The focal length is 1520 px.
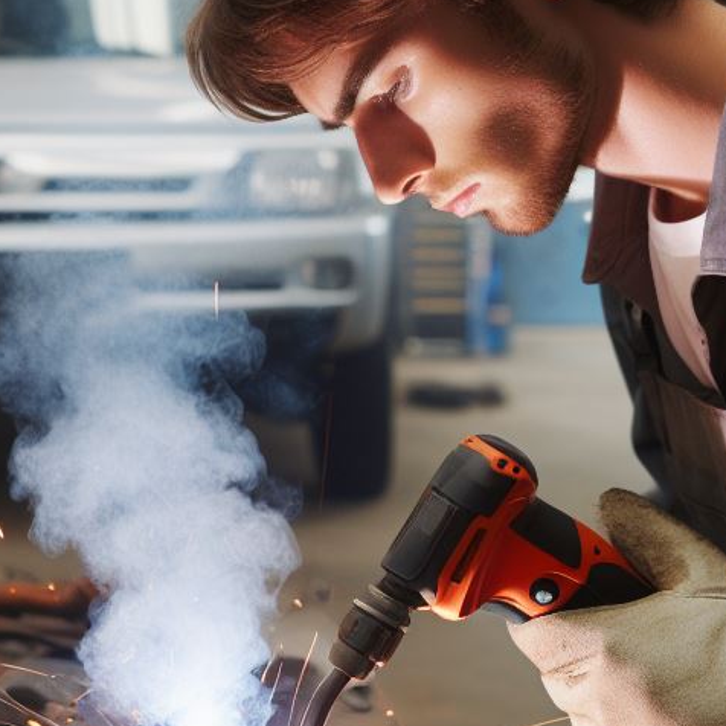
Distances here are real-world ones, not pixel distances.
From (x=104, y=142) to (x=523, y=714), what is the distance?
210cm

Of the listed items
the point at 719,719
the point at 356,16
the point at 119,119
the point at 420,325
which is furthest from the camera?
the point at 420,325

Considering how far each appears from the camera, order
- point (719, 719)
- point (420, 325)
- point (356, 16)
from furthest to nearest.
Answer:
point (420, 325), point (356, 16), point (719, 719)

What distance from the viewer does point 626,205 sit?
1.57 meters

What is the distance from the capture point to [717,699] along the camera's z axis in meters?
1.10

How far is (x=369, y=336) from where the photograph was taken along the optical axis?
4.88 metres

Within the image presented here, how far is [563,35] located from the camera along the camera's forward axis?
54.9 inches

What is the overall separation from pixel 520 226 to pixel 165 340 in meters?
3.02

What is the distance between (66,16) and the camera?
517 centimetres

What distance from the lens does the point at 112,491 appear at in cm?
212

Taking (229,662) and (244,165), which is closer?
(229,662)

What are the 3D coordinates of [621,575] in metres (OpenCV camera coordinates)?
(0.22, 0.18, 1.28)

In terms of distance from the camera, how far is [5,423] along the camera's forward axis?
7.25m

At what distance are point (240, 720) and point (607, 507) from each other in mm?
442

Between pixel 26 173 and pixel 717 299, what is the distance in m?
3.57

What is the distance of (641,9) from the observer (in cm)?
142

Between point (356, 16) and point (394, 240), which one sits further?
point (394, 240)

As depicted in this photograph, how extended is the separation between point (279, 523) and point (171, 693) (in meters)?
0.53

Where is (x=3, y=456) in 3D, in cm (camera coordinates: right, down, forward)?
(-156, 41, 661)

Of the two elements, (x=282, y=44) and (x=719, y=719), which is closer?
(x=719, y=719)

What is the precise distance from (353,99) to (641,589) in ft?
1.70

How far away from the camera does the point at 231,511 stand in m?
2.10

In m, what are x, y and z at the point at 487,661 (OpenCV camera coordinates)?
(0.36, 0.85, 4.30)
